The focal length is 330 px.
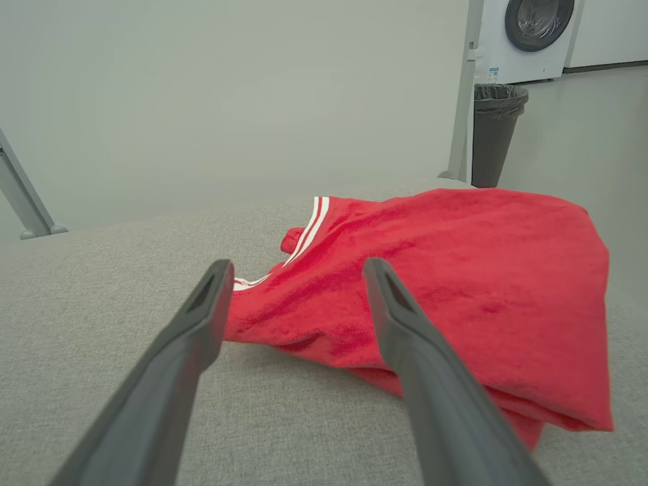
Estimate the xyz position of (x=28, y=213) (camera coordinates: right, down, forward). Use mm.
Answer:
(-642, -64, 643)

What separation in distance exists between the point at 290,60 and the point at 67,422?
0.618 meters

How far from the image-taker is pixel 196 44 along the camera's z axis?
555 millimetres

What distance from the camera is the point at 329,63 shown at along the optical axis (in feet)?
2.020

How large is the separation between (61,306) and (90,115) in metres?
0.467

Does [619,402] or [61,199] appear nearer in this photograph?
[619,402]

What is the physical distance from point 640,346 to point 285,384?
0.791 ft

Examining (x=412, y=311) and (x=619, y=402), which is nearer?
(x=412, y=311)

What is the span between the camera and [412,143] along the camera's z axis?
29.13 inches

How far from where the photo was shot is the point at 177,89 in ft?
1.925

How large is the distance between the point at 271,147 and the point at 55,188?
470mm

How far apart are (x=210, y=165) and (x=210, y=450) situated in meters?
0.597

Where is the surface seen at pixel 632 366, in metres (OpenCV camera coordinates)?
(0.198, 0.080, 0.227)

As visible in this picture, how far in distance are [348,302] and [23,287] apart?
34.0cm

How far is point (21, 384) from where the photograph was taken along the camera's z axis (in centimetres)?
21.3

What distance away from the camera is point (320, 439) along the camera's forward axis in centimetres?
19.0

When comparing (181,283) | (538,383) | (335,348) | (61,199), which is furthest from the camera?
(61,199)

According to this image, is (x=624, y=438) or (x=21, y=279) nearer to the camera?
(x=624, y=438)

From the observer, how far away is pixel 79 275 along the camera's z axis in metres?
0.315

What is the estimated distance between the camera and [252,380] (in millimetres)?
217

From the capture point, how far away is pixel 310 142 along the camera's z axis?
69.3cm

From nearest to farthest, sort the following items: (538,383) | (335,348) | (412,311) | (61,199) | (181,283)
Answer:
(412,311)
(538,383)
(335,348)
(181,283)
(61,199)

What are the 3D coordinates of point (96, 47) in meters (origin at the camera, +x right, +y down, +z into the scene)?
(-0.391, -0.339, 0.518)
